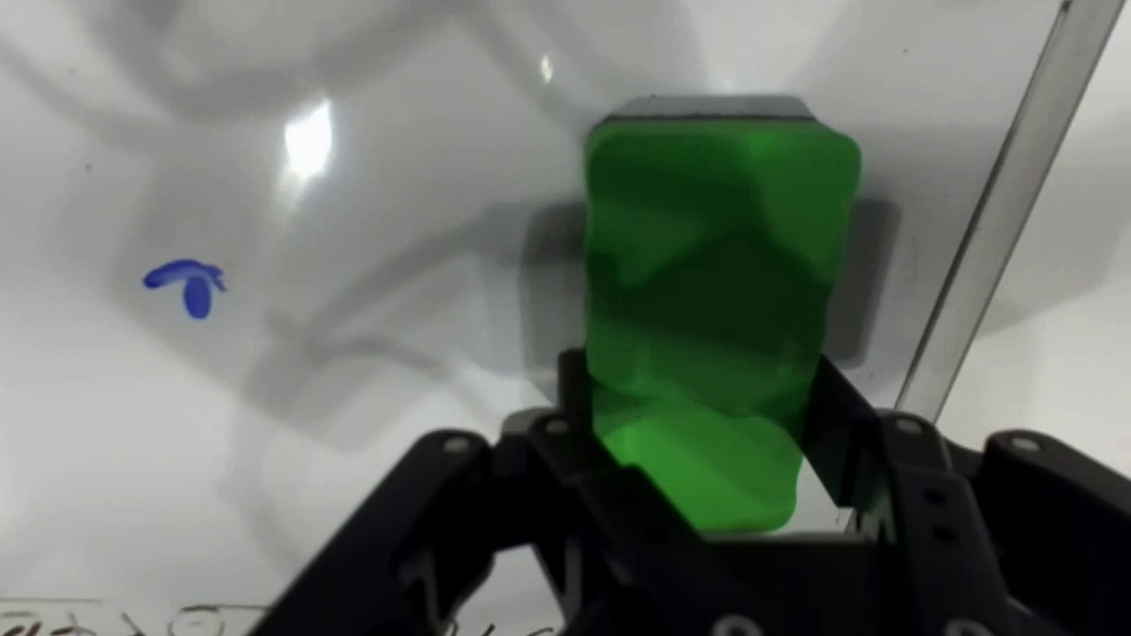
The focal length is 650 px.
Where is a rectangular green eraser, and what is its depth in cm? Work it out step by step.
Location: (721, 266)
Opposite edges: (587, 313), (826, 316)
Apparent span = √((826 − 587)² + (316 − 313)²) = 239 px
Physical span ≈ 5.3 cm
Depth = focal length × physical span / apparent span = 650 × 5.3 / 239 = 14.4 cm
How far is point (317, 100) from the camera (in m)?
0.14
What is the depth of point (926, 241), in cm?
16.3
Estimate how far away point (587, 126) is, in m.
0.15
